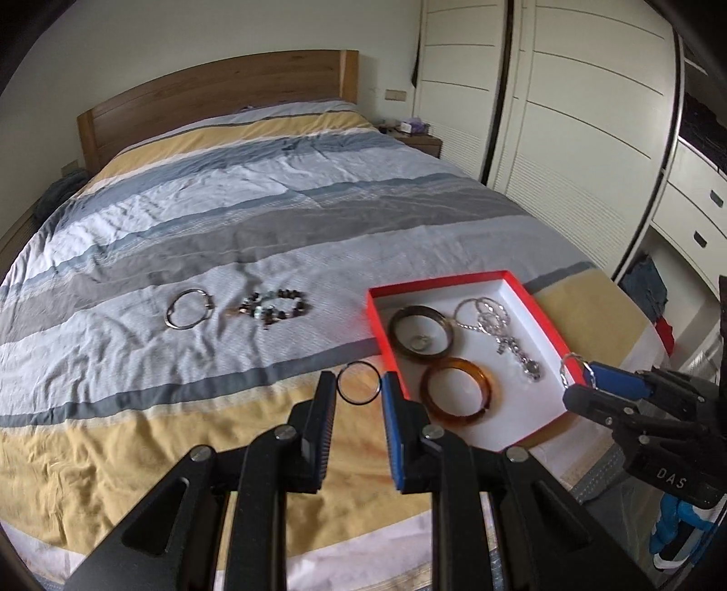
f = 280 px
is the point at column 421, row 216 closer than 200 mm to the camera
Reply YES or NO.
NO.
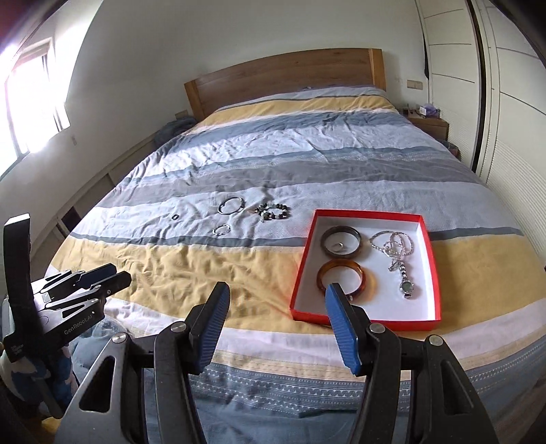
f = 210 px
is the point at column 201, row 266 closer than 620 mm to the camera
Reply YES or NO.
YES.
